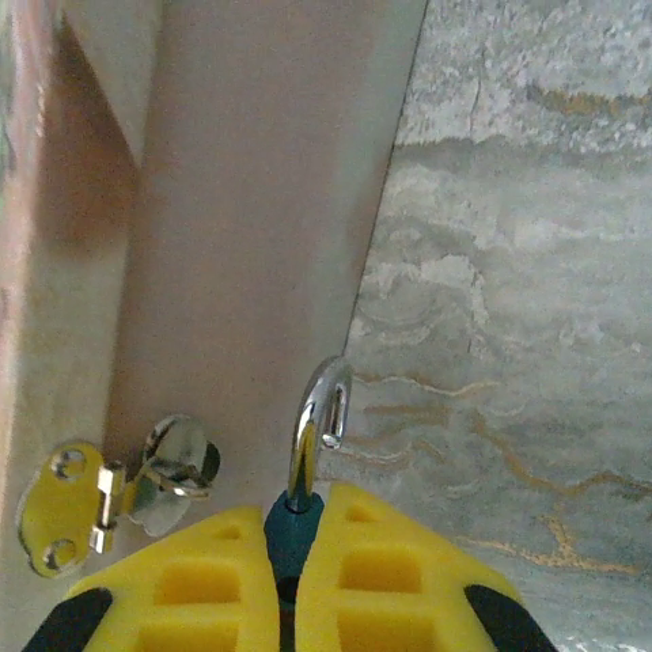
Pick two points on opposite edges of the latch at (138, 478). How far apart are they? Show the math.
Physical span ≈ 3.7 cm
Edges: (17, 527), (216, 448)
Span in pixels = √((216 − 17)² + (527 − 448)²) = 214 px
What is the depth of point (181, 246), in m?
0.09
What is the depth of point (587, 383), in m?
0.10
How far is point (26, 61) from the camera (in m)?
0.07
